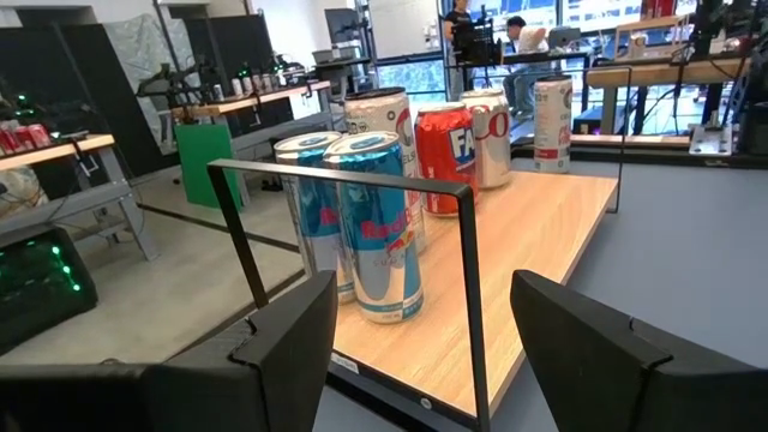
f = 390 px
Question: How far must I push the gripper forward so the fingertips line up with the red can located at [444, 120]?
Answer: Around 0.331 metres

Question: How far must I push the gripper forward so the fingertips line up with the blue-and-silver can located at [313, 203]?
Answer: Around 0.184 metres

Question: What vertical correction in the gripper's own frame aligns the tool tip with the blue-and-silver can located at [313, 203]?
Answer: Down by 0.034 metres

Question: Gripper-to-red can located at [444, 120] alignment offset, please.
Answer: Right by 0.050 metres, then up by 0.013 metres

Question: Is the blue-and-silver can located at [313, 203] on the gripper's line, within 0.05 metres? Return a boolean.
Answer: False

